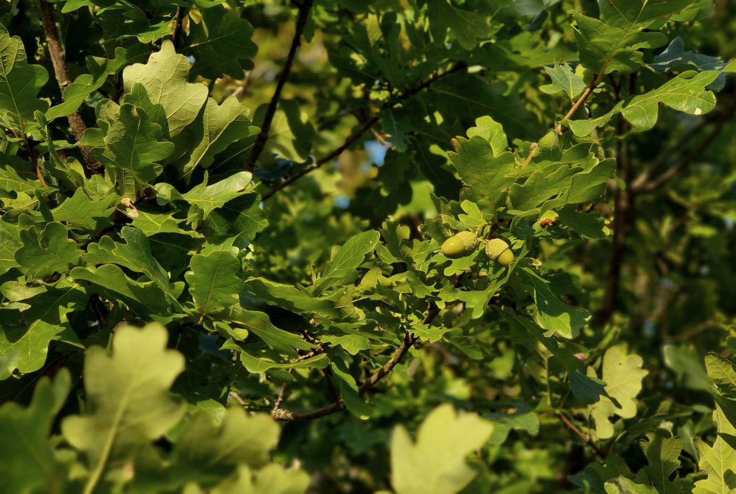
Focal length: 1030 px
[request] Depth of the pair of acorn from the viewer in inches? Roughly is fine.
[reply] 27 inches.
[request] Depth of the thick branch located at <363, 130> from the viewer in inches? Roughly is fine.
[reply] 36 inches.
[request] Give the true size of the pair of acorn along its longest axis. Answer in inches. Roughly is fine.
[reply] 2 inches.
